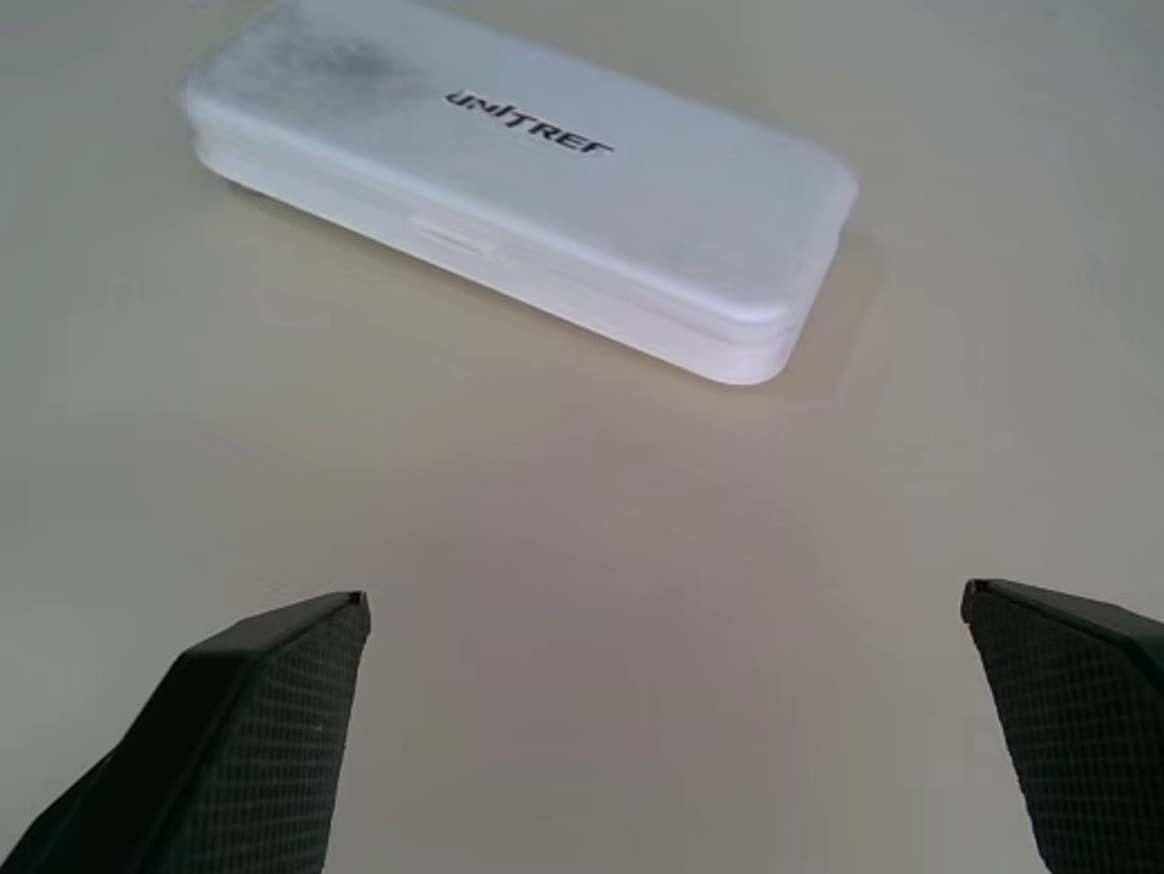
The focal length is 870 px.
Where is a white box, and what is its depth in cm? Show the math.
Pixel: (519, 179)
Edges: (221, 46), (821, 286)
Apparent size = √((821 − 221)² + (286 − 46)²) = 646 px
True size ≈ 17.9 cm
Depth = focal length × true size / apparent size = 870 × 17.9 / 646 = 24.1 cm
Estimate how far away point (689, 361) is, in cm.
23.0
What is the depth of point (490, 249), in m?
0.223
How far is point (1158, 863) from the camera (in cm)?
6.8
